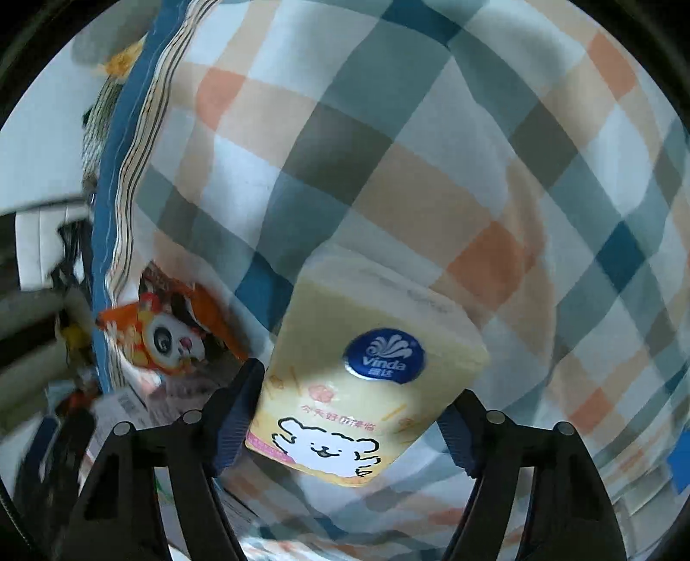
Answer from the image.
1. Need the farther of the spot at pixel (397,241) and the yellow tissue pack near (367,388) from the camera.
spot at pixel (397,241)
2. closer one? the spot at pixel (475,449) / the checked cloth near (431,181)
spot at pixel (475,449)
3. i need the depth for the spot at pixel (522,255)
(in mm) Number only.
89
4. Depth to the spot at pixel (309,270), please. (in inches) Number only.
2.8
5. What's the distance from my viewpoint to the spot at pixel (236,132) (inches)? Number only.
4.2
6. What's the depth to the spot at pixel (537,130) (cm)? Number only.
7.0
